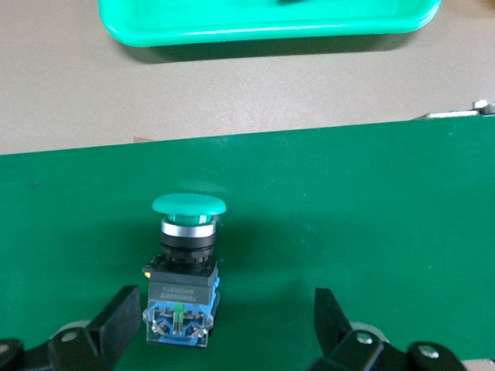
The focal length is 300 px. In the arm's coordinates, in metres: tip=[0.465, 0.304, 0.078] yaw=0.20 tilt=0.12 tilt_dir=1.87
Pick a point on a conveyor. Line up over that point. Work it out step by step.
Conveyor: at (372, 208)
Spot straight below the gripper: (231, 287)
Offset right in the picture ≈ 0.084 m
Offset up in the picture ≈ 0.046 m
Picture right, in the arm's axes = (cos(yaw), sin(yaw)) = (cos(0.20), sin(0.20)) = (0.980, 0.199)
Picture up, in the arm's axes = (-sin(yaw), cos(yaw)) = (-0.199, 0.980)
Move = offset right * picture right + offset up * picture up = 0.084 * (0.980, 0.199) + 0.046 * (-0.199, 0.980) = (0.073, 0.062) m
Goal = tip + move = (0.465, 0.304) + (0.073, 0.062) = (0.538, 0.366) m
Distance to move = sqrt(0.073^2 + 0.062^2) = 0.096 m
Lined up before moving (within 0.02 m)? 0.096 >= 0.02, so no
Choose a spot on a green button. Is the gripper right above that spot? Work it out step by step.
Green button: at (182, 291)
Spot straight below the gripper: (231, 287)
Offset right in the picture ≈ -0.022 m
Offset up in the picture ≈ 0.009 m
Picture right, in the arm's axes = (cos(yaw), sin(yaw)) = (cos(0.20), sin(0.20)) = (0.980, 0.199)
Picture up, in the arm's axes = (-sin(yaw), cos(yaw)) = (-0.199, 0.980)
Move = offset right * picture right + offset up * picture up = -0.022 * (0.980, 0.199) + 0.009 * (-0.199, 0.980) = (-0.023, 0.004) m
Goal = tip + move = (0.465, 0.304) + (-0.023, 0.004) = (0.442, 0.308) m
Distance to move = sqrt((-0.023)^2 + 0.004^2) = 0.023 m
Lined up (within 0.02 m)? 0.023 >= 0.02, so no
